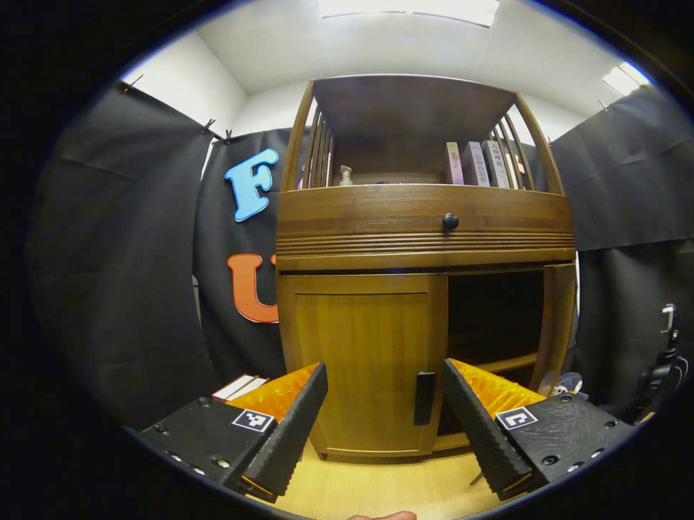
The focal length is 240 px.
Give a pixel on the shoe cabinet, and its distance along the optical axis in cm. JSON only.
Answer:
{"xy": [425, 231], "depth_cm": 32.9}

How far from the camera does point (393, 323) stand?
1.089 feet

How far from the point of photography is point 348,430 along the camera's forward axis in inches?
13.78

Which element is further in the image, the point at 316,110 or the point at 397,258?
the point at 316,110

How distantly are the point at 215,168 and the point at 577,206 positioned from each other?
5.484 ft

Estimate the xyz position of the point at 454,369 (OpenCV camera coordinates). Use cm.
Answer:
(6.4, 8.0, 11.9)

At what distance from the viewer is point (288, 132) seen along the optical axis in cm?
85.1

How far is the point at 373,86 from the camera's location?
0.458m

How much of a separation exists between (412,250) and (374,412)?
341 mm

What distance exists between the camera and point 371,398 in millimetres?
341

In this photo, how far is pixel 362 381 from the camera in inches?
13.45

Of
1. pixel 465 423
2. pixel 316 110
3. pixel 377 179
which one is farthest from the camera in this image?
pixel 377 179

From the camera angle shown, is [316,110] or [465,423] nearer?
[465,423]

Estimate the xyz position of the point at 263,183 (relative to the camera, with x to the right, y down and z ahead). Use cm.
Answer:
(-34.1, -33.5, 83.1)

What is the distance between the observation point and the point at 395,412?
0.336 m

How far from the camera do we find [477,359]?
0.357 m

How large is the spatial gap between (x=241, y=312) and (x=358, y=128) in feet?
2.762

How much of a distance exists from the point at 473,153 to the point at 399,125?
0.262 metres
